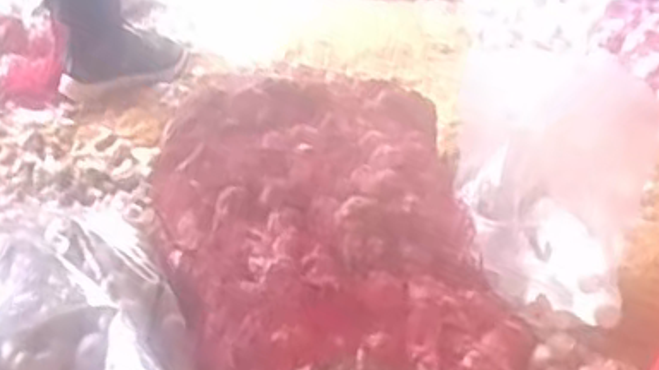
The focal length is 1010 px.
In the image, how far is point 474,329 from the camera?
1154 millimetres

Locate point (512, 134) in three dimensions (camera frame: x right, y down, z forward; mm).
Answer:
(219, -61, 1236)

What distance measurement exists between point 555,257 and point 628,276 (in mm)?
175

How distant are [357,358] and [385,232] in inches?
7.25

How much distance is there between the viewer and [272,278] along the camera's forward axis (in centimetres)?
113.9

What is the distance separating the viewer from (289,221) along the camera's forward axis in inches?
47.53

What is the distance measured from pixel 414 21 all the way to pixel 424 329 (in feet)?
4.102

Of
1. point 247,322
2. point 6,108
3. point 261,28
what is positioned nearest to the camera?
point 247,322

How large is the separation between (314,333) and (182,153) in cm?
32.4

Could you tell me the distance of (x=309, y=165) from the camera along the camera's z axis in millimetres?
1281

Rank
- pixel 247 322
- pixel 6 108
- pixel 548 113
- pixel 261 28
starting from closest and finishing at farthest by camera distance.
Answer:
pixel 247 322
pixel 548 113
pixel 6 108
pixel 261 28

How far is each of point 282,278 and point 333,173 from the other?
181 millimetres

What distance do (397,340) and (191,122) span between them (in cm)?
47.2

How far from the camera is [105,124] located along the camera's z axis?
1750 mm

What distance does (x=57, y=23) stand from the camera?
1864 mm

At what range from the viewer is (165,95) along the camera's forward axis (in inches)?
70.65

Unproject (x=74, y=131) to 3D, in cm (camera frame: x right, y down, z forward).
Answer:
(-43.8, -9.3, 170.9)

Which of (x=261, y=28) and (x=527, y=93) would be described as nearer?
(x=527, y=93)

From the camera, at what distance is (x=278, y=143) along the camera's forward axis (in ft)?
4.335

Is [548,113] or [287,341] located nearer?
[287,341]

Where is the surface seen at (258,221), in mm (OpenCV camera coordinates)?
(-86, 44, 1208)

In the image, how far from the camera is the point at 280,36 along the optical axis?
2133mm

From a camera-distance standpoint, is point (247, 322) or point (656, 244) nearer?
point (247, 322)
